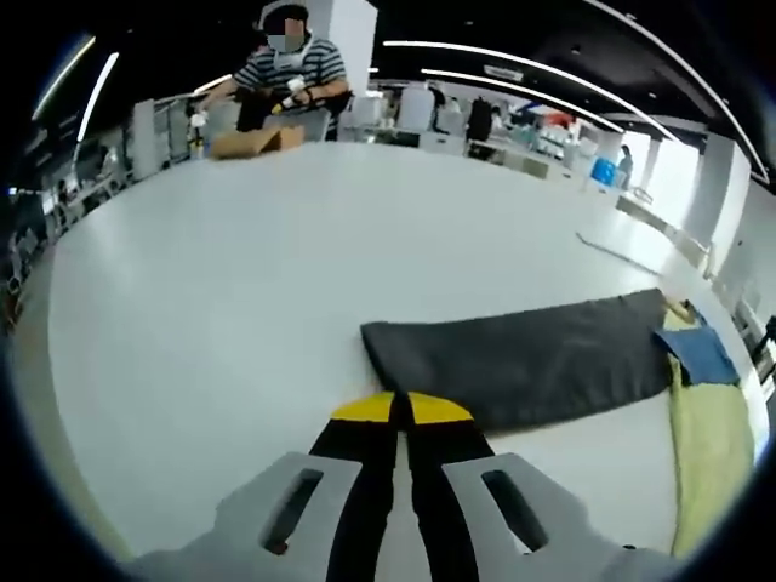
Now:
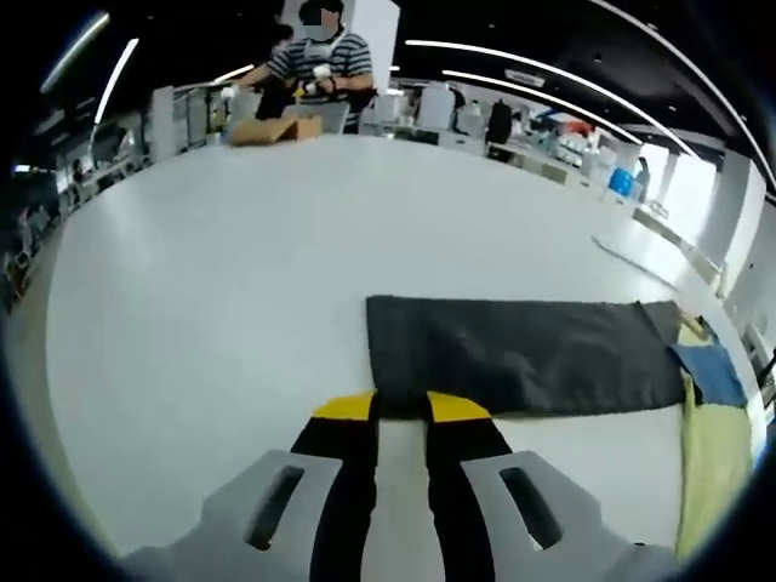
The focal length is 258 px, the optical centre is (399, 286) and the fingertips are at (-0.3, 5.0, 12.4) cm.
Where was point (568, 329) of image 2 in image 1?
[558, 334]
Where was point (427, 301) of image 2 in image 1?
[424, 324]
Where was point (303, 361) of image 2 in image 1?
[303, 375]
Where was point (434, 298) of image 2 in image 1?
[431, 322]
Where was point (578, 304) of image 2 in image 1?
[566, 307]
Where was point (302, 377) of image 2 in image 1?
[303, 390]
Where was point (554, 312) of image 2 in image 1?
[545, 318]
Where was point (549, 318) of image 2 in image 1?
[540, 325]
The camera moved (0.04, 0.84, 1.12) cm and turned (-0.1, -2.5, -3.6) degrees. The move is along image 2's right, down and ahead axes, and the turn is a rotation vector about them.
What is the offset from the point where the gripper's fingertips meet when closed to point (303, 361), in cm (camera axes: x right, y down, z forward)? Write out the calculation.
In image 1: (303, 375)
Lens distortion: small
Corrected for the turn = (303, 375) rotated by (0.1, 2.5, 3.6) degrees = (310, 367)
Shift in x = 310 − 303 = 7 px, too small to triangulate
Depth by eye ≈ 15.3 cm
Right of the camera ≈ -6.1 cm
Down from the camera ≈ 4.9 cm
Offset = (right, down, depth) − fingertips = (-6.1, 4.9, 15.3) − (-0.3, 5.0, 12.4) = (-5.8, -0.1, 2.9) cm
Between the fingers? no
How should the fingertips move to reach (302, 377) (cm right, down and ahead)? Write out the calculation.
In image 1: (303, 390)
Lens distortion: too large to triangulate
Depth by eye ≈ 14.3 cm
Right of the camera ≈ -5.9 cm
Down from the camera ≈ 5.6 cm
Offset = (right, down, depth) − fingertips = (-5.9, 5.6, 14.3) − (-0.3, 5.0, 12.4) = (-5.6, 0.6, 1.9) cm
Between the fingers? no
